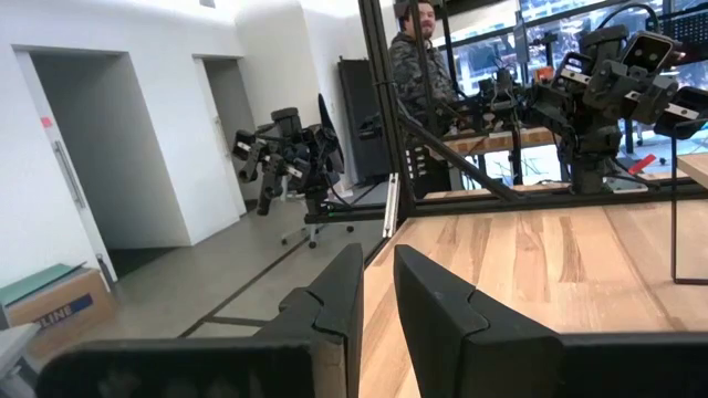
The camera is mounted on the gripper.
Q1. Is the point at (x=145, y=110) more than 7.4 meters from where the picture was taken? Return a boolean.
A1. False

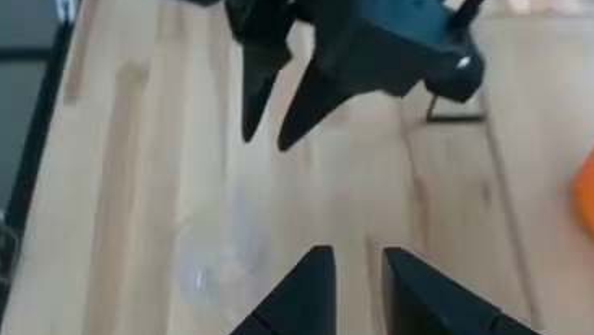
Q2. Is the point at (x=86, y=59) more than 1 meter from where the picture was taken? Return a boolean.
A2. False

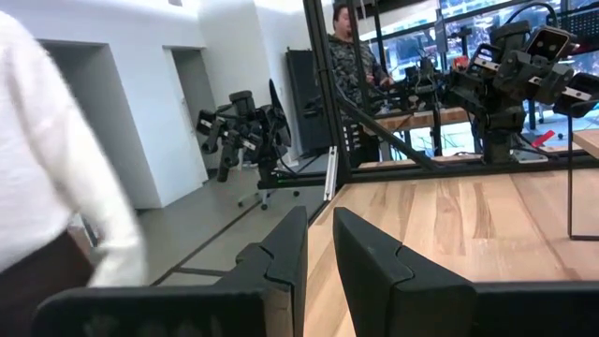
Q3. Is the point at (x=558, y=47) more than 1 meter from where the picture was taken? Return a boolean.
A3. False

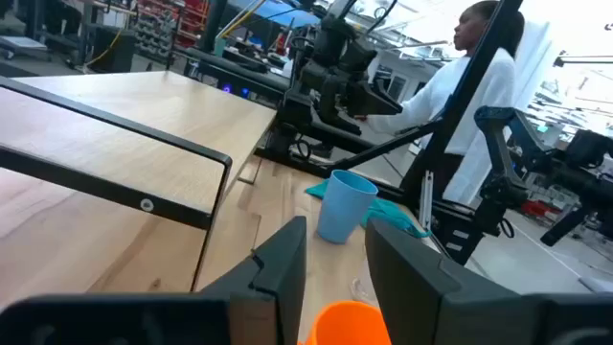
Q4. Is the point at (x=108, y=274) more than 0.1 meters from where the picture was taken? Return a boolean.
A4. True

